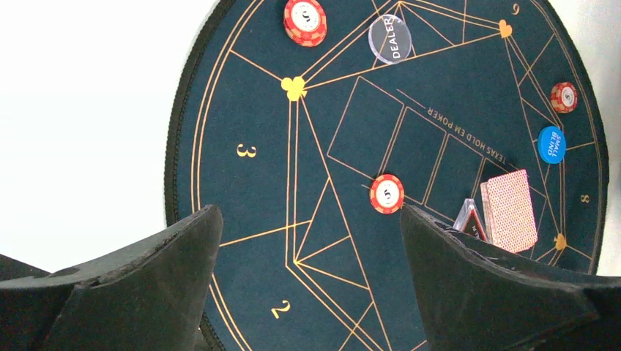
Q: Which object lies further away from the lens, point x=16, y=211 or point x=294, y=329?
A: Point x=294, y=329
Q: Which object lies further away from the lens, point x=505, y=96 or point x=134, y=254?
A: Point x=505, y=96
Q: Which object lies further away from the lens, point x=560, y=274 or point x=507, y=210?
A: Point x=507, y=210
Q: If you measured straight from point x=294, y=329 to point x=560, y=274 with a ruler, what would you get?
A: ~0.252 metres
